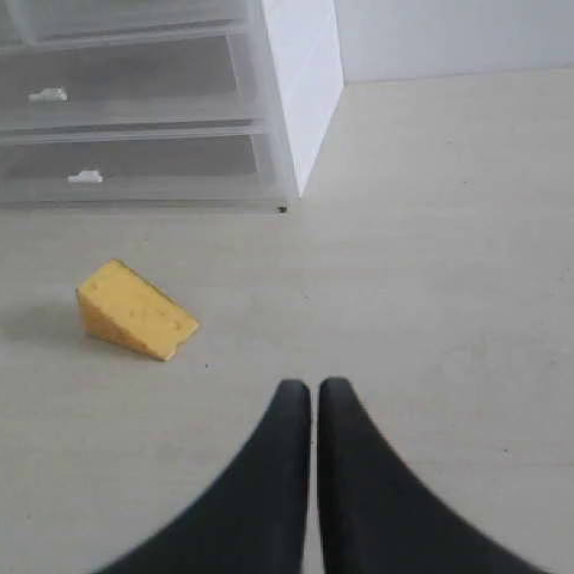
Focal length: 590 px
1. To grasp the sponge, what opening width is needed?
46 mm
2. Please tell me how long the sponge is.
69 mm
